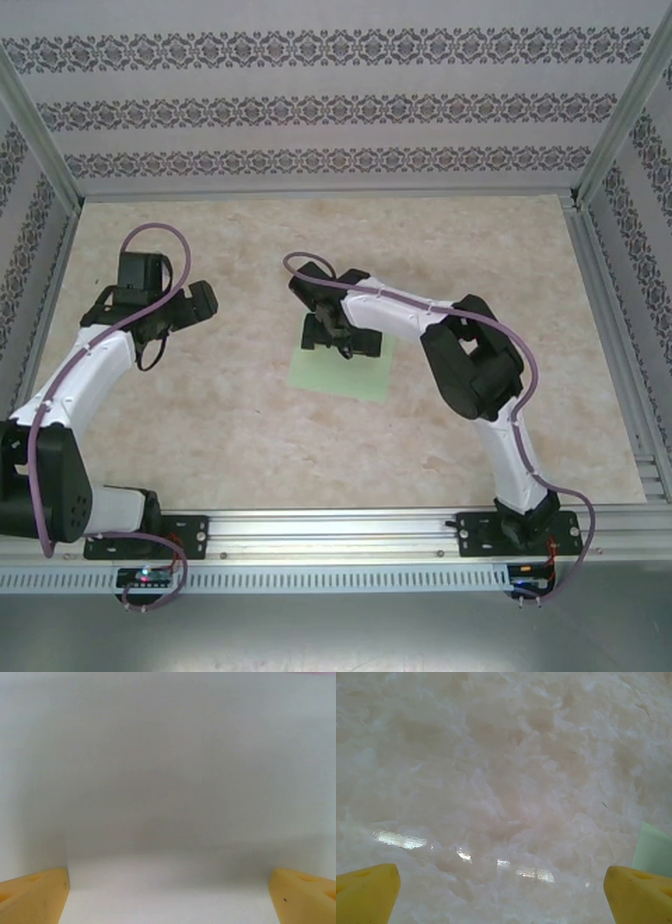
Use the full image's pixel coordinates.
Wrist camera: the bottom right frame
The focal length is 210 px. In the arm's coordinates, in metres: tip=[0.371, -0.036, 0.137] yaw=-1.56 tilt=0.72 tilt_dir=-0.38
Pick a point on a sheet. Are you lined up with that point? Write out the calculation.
Sheet: pixel (653, 848)
Spot straight below the gripper: (463, 856)
Error right in the picture ≈ 0.248 m
Error up in the picture ≈ 0.006 m
Picture right, in the arm's axes = (cos(yaw), sin(yaw)) = (cos(-1.56), sin(-1.56)) = (0.011, -1.000)
Picture up, in the arm's axes = (-sin(yaw), cos(yaw)) = (1.000, 0.011)
Move = error right · picture right + error up · picture up = 0.248 · (0.011, -1.000) + 0.006 · (1.000, 0.011) = (0.009, -0.248) m
New position = tip + move = (0.371, -0.036) + (0.009, -0.248) = (0.380, -0.284) m
Length of the move = √(0.009² + (-0.248)²) = 0.248 m
Lined up (within 0.02 m)? 0.248 ≥ 0.02, so no
